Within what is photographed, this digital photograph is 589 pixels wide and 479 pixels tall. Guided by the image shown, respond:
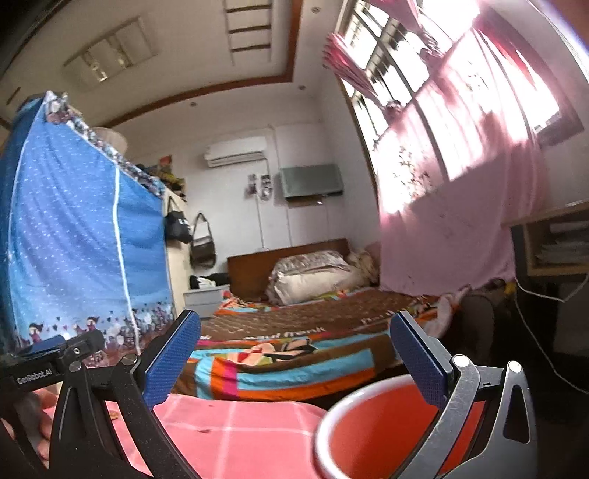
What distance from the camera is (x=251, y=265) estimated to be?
250.7cm

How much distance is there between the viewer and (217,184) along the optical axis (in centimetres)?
271.6

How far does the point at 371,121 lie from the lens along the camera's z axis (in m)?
1.860

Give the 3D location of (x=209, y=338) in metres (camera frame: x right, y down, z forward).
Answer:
(-0.417, 0.469, 1.028)

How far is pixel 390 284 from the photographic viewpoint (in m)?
1.590

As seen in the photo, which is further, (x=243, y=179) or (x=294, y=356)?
(x=243, y=179)

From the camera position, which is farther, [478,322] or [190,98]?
[190,98]

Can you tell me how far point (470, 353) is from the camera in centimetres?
51.6

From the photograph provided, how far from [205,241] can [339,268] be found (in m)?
1.568

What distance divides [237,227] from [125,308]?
1798 mm

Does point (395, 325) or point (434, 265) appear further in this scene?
point (434, 265)

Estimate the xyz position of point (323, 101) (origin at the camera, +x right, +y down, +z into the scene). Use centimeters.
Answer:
(43.9, -203.0, 269.3)

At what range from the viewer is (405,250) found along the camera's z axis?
1457 millimetres

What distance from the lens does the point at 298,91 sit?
2.769 m

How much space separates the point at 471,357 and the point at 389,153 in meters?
1.521

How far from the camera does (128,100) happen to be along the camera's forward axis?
2.152 m

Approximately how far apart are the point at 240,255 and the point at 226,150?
1.338 m

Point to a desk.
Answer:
[548,237]
